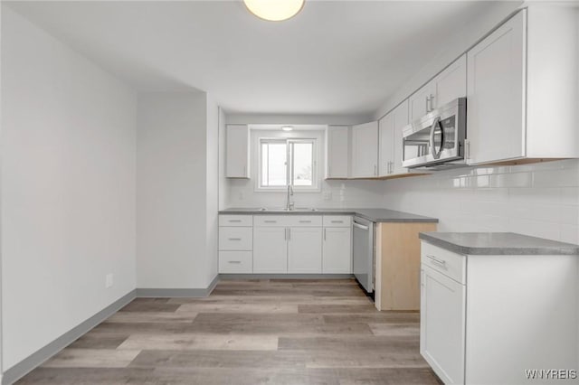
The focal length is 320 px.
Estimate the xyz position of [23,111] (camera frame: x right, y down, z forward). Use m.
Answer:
(-1.73, -0.53, 2.12)

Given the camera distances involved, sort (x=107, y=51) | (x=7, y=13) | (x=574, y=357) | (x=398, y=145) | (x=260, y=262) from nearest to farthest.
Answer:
(x=574, y=357), (x=7, y=13), (x=107, y=51), (x=398, y=145), (x=260, y=262)

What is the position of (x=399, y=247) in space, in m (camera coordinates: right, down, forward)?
(1.09, 0.54, 3.21)

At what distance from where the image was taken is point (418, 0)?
190cm

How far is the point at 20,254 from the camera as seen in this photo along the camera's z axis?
2084 mm

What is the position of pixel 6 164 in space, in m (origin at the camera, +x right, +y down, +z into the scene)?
(-1.73, -0.17, 1.99)

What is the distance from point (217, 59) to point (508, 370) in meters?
2.88

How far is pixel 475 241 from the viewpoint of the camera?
5.90 ft

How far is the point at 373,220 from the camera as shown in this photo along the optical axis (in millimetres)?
3328

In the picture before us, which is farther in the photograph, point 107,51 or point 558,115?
point 107,51

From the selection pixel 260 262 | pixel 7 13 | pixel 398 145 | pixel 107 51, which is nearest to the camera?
pixel 7 13

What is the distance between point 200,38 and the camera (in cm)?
237

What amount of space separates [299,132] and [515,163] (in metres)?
3.48

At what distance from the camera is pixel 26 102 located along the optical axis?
214cm

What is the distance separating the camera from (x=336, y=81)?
3.30m

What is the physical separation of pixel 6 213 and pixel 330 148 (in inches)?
145

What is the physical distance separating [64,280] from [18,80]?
1.46 m

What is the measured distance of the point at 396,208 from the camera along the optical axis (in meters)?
4.35

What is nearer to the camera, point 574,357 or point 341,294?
point 574,357

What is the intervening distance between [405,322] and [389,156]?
176 cm

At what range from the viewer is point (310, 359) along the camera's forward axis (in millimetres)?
2299

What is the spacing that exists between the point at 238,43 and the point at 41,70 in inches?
54.8

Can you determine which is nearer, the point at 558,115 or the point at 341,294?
the point at 558,115
